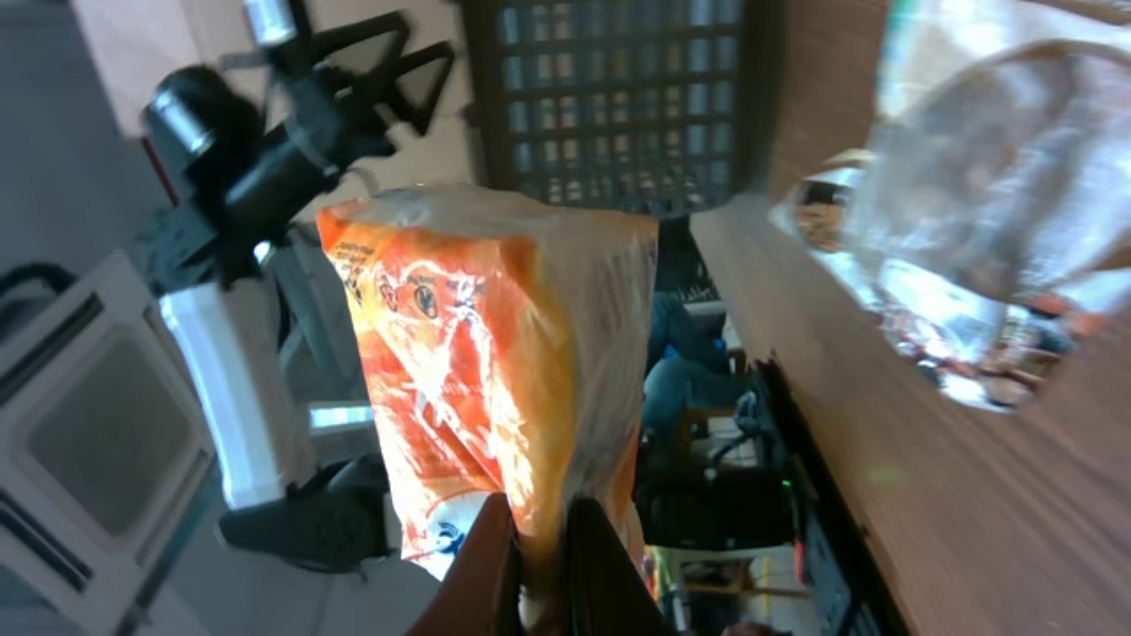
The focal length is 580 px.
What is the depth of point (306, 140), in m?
0.40
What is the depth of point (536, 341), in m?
0.08
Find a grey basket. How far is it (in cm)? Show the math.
Pixel: (622, 82)
Edges: (474, 109), (766, 109)
Span in the image = 766 − 474 = 292 px
Actual span ≈ 26.5 cm
Depth = focal length × actual span ÷ span in the image = 580 × 26.5 ÷ 292 = 52.6 cm
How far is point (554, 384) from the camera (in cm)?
8.3
